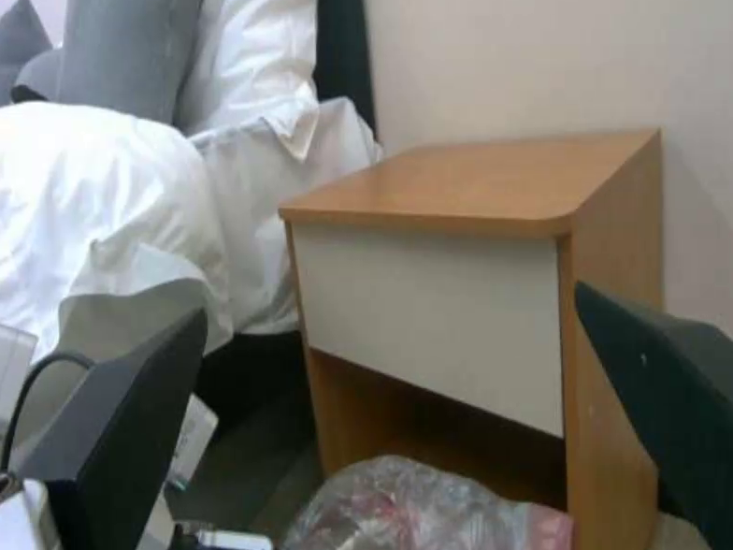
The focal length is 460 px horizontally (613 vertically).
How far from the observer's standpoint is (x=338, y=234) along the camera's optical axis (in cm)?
57.1

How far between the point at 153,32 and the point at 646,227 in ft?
2.410

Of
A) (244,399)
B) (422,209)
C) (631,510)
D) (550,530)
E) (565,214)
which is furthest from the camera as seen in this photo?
(244,399)

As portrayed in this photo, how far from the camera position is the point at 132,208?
1.504ft

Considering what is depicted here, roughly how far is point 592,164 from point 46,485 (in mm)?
551

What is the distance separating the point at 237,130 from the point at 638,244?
562mm

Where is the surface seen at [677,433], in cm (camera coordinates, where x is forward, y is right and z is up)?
(9.0, 6.1, -2.3)

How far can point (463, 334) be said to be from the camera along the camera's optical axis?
0.483 meters

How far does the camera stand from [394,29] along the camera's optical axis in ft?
2.804

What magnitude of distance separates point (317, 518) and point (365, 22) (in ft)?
2.375

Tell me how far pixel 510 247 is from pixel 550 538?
189 mm

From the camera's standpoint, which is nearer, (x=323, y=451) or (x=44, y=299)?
(x=44, y=299)

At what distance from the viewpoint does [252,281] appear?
0.697 metres

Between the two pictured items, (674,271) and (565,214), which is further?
(674,271)

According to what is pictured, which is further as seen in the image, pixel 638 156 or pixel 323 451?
pixel 323 451

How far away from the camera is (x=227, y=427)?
30.39 inches

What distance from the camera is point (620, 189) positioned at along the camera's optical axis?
0.478 metres

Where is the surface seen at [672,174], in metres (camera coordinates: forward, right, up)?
(0.613, 0.412, 0.102)

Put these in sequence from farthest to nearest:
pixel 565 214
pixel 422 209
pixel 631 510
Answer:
pixel 631 510 > pixel 422 209 > pixel 565 214

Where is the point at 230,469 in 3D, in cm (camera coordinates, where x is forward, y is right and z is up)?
(78.9, -23.7, -25.3)

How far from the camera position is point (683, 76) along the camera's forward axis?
0.577m

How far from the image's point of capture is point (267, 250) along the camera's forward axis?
28.44 inches

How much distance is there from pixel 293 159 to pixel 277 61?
136mm
